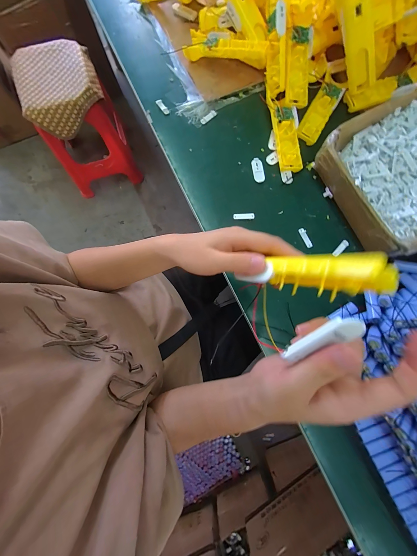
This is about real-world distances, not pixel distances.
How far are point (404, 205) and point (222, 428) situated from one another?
1.384 ft

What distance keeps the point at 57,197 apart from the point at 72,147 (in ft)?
1.040

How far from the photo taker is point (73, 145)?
4.172 ft

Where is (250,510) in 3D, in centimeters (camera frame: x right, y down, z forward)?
(14.2, 79.4, 74.7)

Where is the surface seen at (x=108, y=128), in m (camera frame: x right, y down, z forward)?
(-0.452, -0.679, 0.993)

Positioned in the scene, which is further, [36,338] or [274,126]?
[274,126]

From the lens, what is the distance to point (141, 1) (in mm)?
489

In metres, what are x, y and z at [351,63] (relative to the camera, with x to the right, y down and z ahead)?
(0.258, -0.385, 0.394)

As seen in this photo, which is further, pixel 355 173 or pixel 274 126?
pixel 274 126

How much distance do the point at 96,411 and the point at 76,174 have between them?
46.46 inches

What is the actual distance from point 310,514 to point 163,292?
0.735 metres

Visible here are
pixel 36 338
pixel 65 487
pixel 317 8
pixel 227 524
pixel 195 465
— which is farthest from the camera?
pixel 195 465

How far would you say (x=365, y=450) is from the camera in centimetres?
31.8

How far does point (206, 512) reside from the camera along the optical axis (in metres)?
0.873

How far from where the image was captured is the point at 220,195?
424mm

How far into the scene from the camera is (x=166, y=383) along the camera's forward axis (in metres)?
0.364

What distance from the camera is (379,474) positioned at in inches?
12.25

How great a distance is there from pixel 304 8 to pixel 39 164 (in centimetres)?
145.2

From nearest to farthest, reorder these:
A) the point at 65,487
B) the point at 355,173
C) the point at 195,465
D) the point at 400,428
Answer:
the point at 65,487, the point at 400,428, the point at 355,173, the point at 195,465

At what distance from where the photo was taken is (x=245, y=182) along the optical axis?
1.383 feet

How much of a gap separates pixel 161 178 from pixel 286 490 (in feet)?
5.032

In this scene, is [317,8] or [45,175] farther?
[45,175]

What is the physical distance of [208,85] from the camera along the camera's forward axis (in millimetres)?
453
